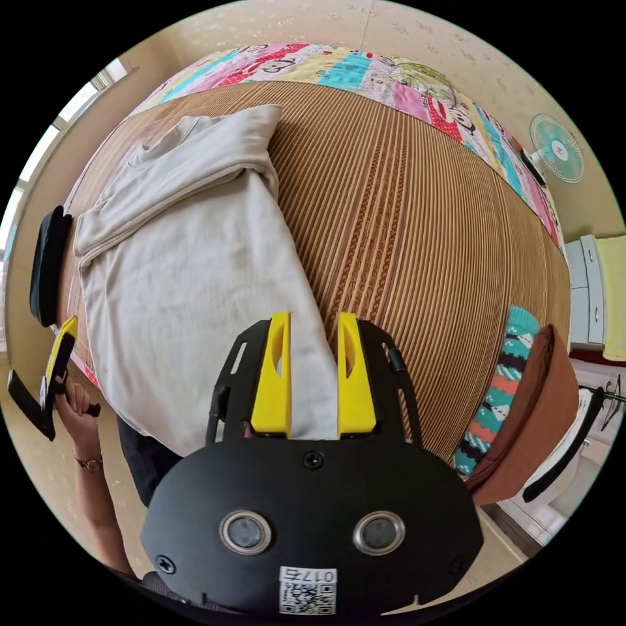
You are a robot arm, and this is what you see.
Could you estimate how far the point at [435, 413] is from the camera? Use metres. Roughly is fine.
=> approx. 0.26 metres
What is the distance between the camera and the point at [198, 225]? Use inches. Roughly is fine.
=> approx. 9 inches
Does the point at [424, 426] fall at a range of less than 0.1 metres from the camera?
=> nope
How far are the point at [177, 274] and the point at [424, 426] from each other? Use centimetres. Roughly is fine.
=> approx. 49 centimetres
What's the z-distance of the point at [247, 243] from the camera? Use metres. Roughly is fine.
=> approx. 0.23 metres
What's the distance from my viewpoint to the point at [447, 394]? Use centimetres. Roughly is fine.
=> approx. 26 centimetres
